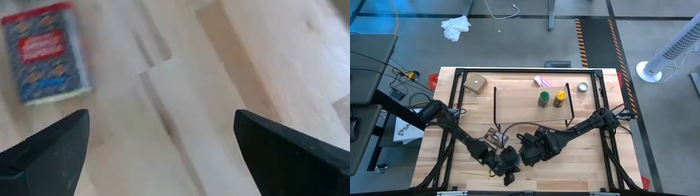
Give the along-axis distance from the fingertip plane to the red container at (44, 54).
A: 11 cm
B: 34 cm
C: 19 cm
A
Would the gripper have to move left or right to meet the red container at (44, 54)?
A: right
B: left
B
